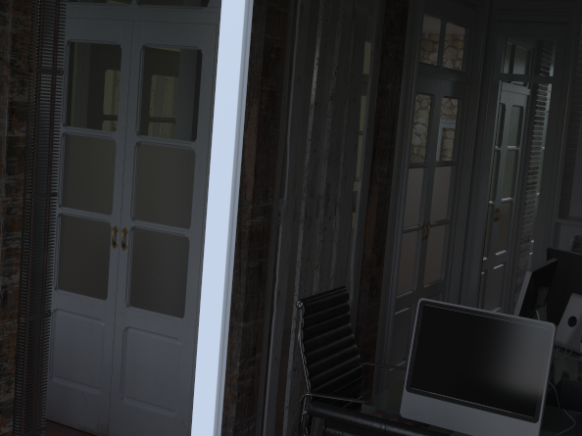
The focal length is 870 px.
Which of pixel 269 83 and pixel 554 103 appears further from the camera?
pixel 554 103

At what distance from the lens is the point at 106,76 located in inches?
178

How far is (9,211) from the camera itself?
2.76m

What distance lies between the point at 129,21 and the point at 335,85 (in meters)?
1.08

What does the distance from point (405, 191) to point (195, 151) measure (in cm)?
146

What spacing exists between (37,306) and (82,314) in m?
1.86

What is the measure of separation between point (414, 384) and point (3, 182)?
4.91 feet

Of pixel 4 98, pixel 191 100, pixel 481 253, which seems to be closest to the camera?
pixel 4 98

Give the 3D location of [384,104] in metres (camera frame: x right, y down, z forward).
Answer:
(0.52, -0.63, 4.80)

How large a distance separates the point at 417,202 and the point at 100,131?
2.08 metres

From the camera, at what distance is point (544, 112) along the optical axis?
766 centimetres

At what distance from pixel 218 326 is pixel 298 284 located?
3785 mm

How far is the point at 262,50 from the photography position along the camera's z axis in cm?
368

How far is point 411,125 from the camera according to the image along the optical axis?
16.6ft

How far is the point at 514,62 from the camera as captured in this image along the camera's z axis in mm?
6053

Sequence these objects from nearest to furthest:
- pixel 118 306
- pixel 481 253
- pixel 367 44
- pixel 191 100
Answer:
pixel 191 100 < pixel 118 306 < pixel 481 253 < pixel 367 44

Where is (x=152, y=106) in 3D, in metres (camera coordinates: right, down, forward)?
(-0.69, -0.56, 4.38)

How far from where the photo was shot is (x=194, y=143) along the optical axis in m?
4.24

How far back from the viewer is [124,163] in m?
4.47

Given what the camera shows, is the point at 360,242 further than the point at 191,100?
Yes

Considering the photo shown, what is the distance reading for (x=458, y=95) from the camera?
5866mm

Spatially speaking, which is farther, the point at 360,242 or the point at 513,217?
the point at 513,217

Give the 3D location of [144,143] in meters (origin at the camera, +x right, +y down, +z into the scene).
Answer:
(-0.73, -0.38, 4.42)
